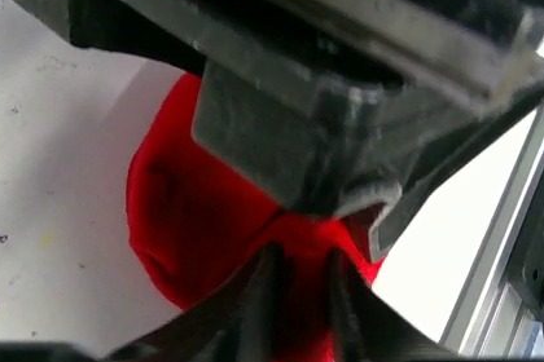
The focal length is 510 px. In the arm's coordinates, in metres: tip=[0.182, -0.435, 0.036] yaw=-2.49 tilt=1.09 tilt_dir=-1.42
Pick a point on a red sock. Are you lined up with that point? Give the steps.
Red sock: at (196, 208)
Where the gripper would land, going straight down: (303, 258)
Gap right in the image ~ -0.028 m
Gap up in the image ~ 0.014 m
Image right, in the arm's axes = (cos(yaw), sin(yaw)) = (cos(-2.49), sin(-2.49)) = (-0.795, -0.606)
Image up, in the arm's axes = (-sin(yaw), cos(yaw)) = (0.606, -0.795)
Move = gap right * image right + gap up * image up = -0.028 * (-0.795, -0.606) + 0.014 * (0.606, -0.795) = (0.031, 0.006) m
New position = tip + move = (0.182, -0.435) + (0.031, 0.006) = (0.213, -0.429) m
Length of the move = sqrt(0.031**2 + 0.006**2) = 0.032 m
Lined up (within 0.02 m)? 0.032 >= 0.02, so no
